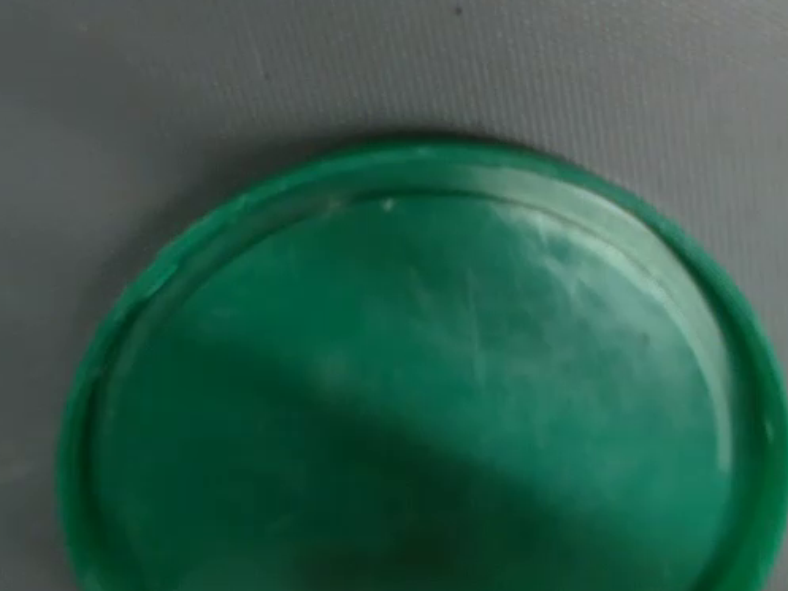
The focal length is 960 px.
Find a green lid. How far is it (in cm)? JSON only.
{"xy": [435, 371], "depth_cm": 11.7}
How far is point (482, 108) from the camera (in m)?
0.11
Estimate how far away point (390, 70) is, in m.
0.11
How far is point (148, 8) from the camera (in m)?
0.10
